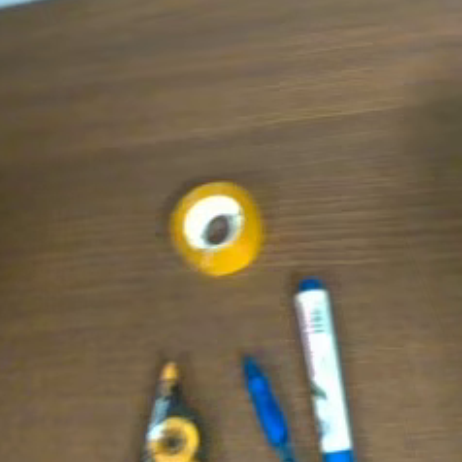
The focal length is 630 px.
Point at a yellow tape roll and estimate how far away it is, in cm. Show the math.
Location: (216, 220)
Edges: (205, 186), (228, 274)
Apparent size = sqrt((228 - 205)^2 + (274 - 186)^2) = 91 px
True size: about 5.8 cm
Distance from the camera = focal length * true size / apparent size = 630 * 5.8 / 91 = 40.2 cm
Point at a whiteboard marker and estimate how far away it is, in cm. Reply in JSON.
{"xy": [315, 323], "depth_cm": 36.5}
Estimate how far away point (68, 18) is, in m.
0.491
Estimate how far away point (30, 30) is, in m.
0.499
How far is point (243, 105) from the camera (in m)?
0.433
